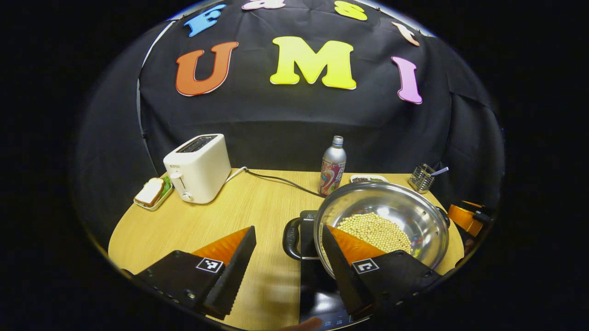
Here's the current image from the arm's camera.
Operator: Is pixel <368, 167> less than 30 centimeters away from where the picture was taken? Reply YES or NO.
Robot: NO
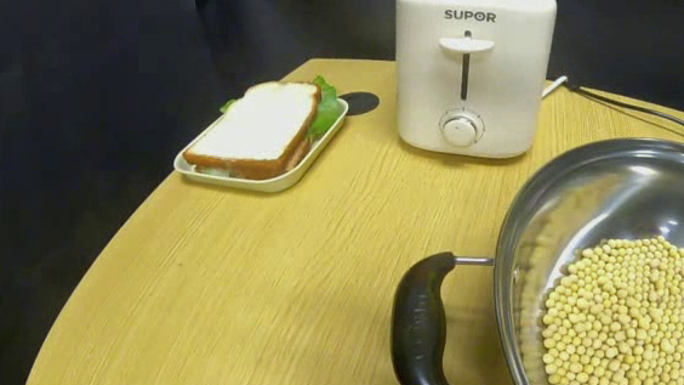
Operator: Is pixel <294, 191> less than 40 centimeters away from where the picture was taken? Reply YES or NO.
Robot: YES
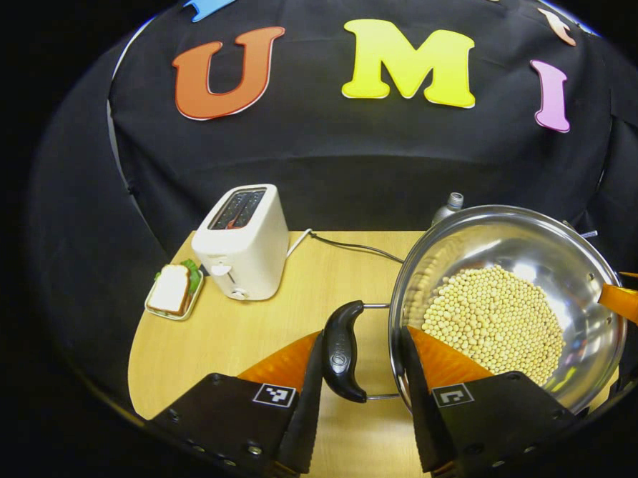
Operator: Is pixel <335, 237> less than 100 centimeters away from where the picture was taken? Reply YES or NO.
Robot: YES
